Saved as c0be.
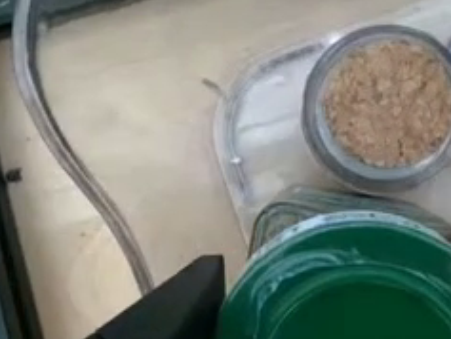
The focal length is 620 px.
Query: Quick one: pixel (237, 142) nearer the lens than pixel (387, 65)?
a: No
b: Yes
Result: a
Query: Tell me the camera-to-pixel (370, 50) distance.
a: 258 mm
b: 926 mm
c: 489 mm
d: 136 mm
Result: d
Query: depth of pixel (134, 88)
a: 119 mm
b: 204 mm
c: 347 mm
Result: b
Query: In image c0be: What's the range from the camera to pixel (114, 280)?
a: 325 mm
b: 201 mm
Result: b
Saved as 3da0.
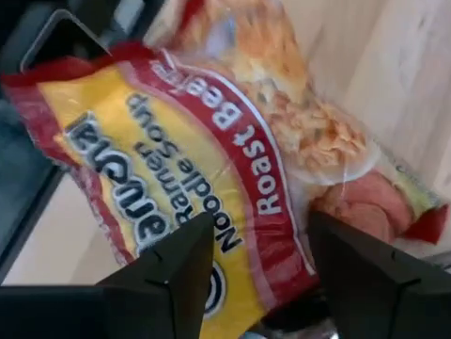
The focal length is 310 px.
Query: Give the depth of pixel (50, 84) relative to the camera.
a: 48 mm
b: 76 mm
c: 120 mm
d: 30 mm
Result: c
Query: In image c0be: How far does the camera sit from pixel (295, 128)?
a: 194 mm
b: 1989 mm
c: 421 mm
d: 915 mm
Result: a
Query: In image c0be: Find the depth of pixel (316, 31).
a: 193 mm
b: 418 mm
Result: a
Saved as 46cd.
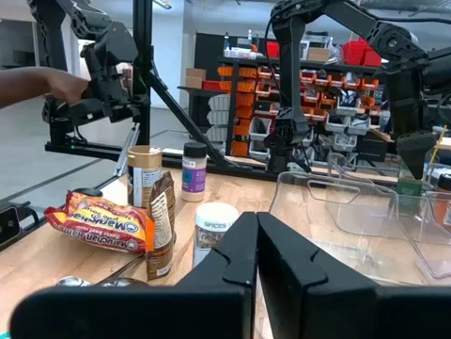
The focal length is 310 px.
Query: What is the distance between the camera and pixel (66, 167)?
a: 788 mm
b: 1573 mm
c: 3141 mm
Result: c
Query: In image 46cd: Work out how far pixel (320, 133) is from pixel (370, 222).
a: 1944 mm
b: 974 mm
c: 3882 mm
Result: a
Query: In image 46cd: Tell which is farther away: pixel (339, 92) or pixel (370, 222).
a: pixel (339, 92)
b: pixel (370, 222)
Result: a
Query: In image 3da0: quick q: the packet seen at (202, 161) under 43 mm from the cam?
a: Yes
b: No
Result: b
